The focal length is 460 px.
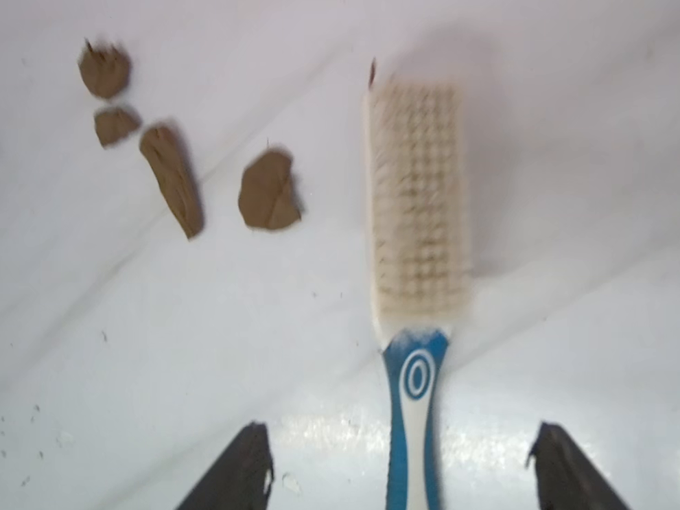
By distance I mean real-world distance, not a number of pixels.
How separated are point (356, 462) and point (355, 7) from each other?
18.0 cm

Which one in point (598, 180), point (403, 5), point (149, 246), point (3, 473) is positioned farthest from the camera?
point (3, 473)

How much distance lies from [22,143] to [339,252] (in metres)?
0.197

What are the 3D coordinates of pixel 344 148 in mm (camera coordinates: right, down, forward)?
(3, -43, 194)

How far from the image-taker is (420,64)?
0.573 feet

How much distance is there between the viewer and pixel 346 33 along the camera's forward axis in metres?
0.186

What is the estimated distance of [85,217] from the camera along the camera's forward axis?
261mm

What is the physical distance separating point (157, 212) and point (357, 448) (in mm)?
141

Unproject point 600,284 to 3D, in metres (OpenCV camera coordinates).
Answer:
(0.094, 0.010, 0.158)

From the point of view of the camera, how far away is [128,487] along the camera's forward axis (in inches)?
10.54

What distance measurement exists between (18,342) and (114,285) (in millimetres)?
79

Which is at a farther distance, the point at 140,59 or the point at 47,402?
the point at 47,402

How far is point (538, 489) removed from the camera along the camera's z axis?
97 millimetres

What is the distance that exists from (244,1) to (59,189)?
5.60 inches

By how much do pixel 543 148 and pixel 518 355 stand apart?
7.4cm

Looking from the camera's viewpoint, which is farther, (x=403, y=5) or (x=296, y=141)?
(x=296, y=141)

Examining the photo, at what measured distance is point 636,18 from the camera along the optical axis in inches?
5.54

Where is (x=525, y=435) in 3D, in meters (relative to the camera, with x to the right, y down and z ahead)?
(0.071, 0.063, 0.176)

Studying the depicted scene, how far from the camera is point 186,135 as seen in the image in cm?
22.7

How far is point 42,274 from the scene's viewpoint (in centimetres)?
27.8

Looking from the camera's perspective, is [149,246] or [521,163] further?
[149,246]

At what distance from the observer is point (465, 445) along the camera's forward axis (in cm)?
18.7

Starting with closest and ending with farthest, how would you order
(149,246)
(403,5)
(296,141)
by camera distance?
1. (403,5)
2. (296,141)
3. (149,246)
